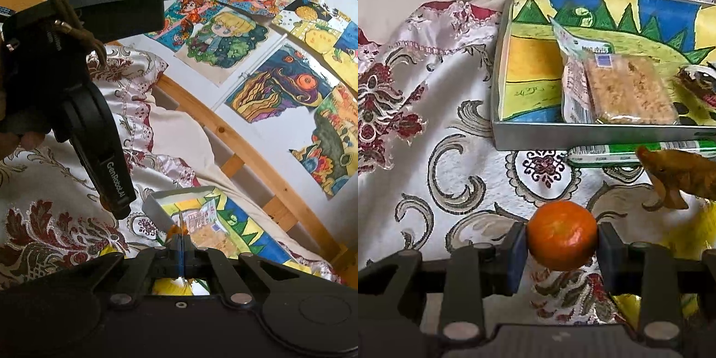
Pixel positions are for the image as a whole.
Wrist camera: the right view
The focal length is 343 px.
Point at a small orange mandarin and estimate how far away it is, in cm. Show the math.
Pixel: (562, 230)
Edges: (562, 200), (562, 271)
Apparent span = 271 − 200 = 71 px
Real span ≈ 3.0 cm
Distance = focal length × real span ÷ apparent span = 343 × 3.0 ÷ 71 = 14.5 cm
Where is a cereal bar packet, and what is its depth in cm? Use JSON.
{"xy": [626, 92], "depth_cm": 31.6}
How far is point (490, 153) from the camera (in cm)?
28.3
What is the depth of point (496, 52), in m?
0.331
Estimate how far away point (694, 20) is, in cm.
44.9
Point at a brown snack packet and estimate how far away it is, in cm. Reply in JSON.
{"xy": [693, 175], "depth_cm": 16.6}
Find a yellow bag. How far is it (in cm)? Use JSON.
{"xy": [712, 230], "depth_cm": 20.6}
